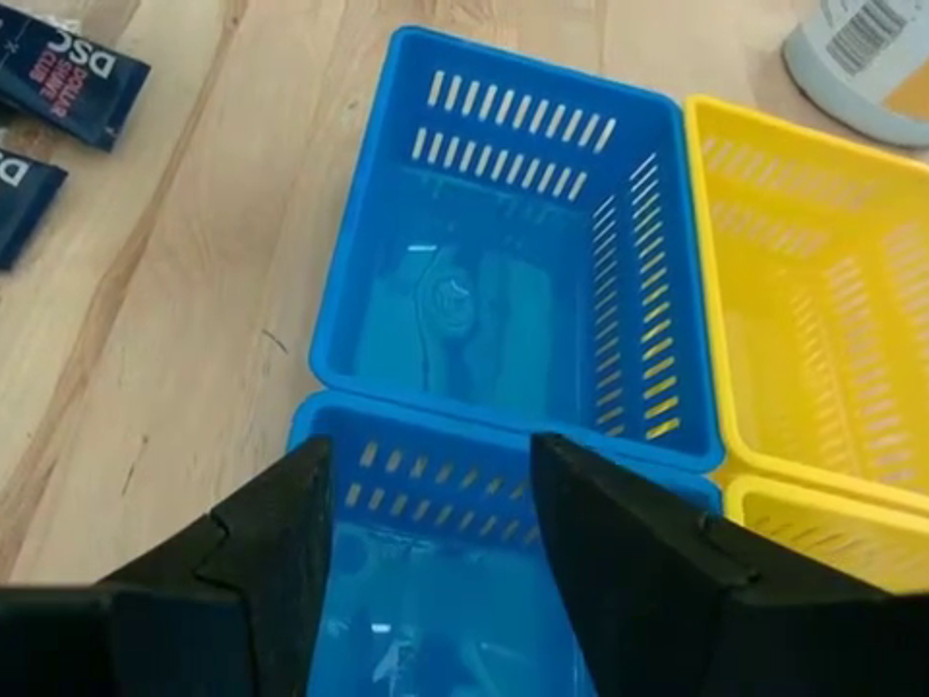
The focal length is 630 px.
Operator: The gripper must shift which way to line up with the blue tray @ (511, 318), left or right?
Robot: right
Operator: What's the camera depth reading for the blue tray @ (511, 318)? Roughly is fine. Say it as you would aloud.
Robot: two hundred forty-five millimetres
